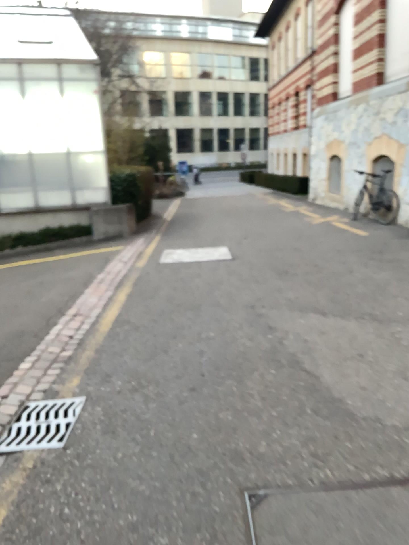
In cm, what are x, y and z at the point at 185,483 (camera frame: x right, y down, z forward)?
(-8, 96, 204)

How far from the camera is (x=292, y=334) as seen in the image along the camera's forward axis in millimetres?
3744

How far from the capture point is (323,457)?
2182mm

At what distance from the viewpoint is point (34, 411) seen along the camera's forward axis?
2.76 meters

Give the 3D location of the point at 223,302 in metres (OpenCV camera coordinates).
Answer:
(0.20, 0.37, 4.70)

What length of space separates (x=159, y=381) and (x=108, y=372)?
410mm

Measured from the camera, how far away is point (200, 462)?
2184 millimetres

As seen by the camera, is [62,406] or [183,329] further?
[183,329]

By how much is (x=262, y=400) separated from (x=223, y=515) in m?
0.96

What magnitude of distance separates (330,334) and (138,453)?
1.98 meters

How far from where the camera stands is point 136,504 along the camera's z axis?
1920 millimetres

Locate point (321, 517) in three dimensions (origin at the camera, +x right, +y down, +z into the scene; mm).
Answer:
(466, 991, 1818)

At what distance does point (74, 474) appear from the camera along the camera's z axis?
2.15 meters

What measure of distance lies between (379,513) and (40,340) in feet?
9.70

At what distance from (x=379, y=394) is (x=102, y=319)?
2.59m

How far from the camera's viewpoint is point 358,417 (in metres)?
2.50

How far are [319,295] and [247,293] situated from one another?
75cm

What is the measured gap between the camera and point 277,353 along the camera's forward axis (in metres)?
3.38

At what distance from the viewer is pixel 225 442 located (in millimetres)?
2330
